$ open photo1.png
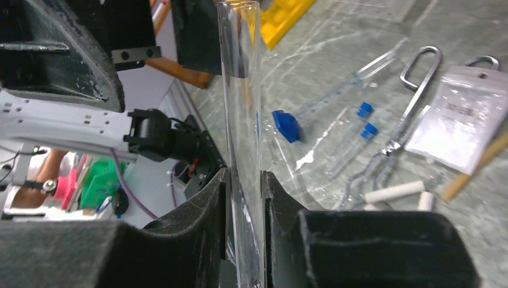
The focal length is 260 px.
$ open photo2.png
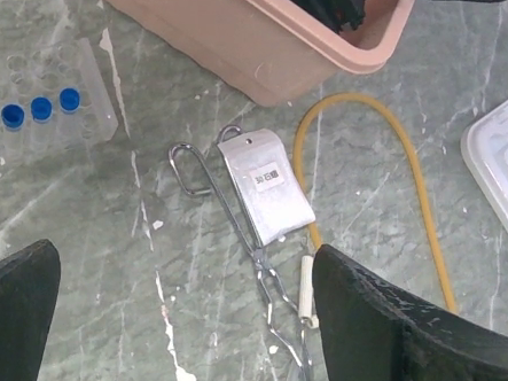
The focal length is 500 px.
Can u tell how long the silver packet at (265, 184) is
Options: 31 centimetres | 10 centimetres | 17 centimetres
10 centimetres
